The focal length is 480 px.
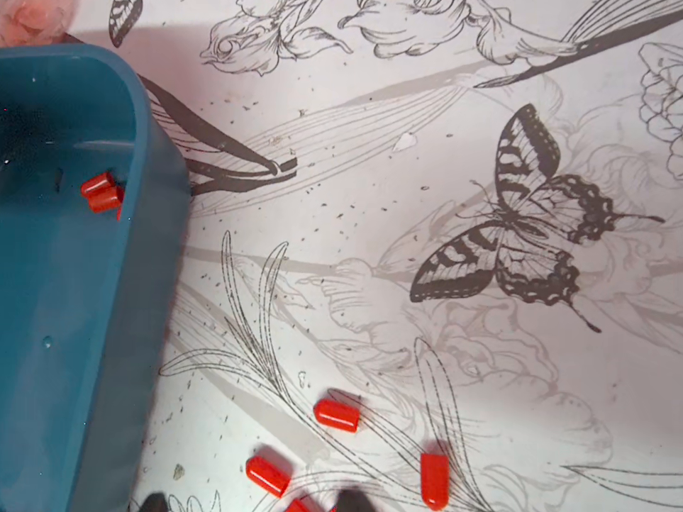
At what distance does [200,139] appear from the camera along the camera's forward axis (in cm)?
24.5

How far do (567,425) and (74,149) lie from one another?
0.27m

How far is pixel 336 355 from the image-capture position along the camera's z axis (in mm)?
209

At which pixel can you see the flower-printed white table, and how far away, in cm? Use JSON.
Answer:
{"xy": [617, 347], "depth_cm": 19.5}

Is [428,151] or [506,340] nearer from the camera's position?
[506,340]

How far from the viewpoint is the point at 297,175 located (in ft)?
0.76

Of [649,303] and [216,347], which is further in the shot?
[216,347]

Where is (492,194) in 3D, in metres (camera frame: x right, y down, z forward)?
(0.060, -0.024, 0.215)

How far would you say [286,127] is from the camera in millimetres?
239

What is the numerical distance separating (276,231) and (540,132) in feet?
0.39

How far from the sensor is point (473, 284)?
0.21 m

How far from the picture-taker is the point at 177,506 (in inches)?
8.04

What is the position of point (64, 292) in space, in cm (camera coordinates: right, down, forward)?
(-14.9, 1.8, 23.4)

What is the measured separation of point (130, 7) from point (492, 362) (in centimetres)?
27.2

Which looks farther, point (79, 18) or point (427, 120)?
point (79, 18)

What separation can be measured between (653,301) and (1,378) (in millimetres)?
297

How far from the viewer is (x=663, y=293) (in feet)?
0.65

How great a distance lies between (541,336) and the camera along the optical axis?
0.655 ft
